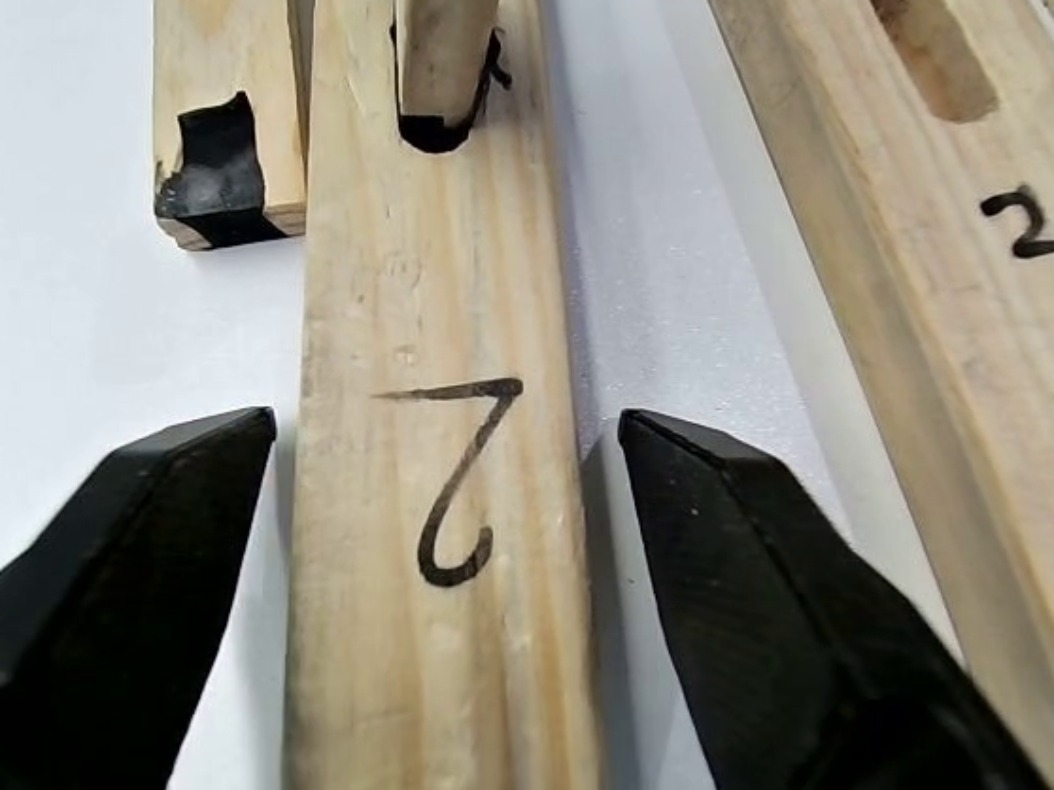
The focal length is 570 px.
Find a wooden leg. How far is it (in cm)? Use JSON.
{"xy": [420, 297], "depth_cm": 8.8}
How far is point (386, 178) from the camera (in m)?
0.09
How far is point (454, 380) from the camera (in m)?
0.09
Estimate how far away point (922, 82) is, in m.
0.11
